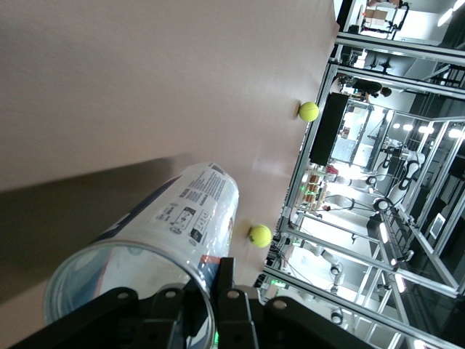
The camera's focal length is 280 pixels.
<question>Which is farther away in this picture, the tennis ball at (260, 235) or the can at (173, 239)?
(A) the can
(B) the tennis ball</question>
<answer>B</answer>
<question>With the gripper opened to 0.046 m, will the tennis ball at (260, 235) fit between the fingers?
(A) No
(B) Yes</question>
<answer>A</answer>
